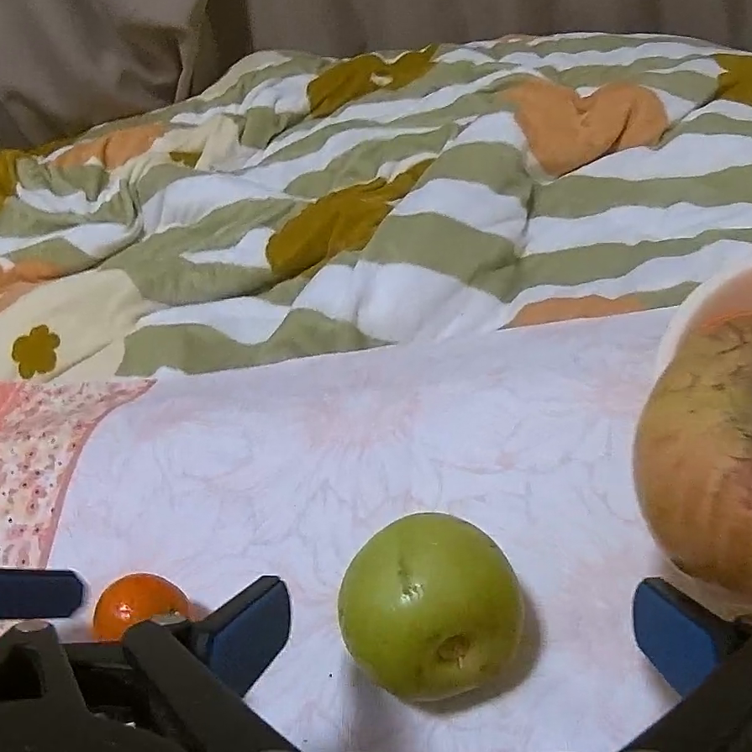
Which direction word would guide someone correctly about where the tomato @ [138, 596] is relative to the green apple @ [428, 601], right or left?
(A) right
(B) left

(B)

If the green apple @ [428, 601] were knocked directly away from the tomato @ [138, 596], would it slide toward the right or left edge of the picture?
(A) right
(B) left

(A)

